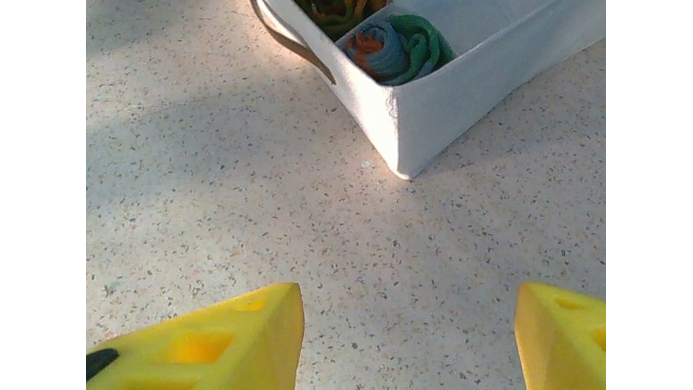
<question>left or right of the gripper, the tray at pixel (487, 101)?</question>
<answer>From what I can see, right.</answer>
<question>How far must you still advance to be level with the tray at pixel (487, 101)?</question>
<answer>About 257 mm, forward only.</answer>
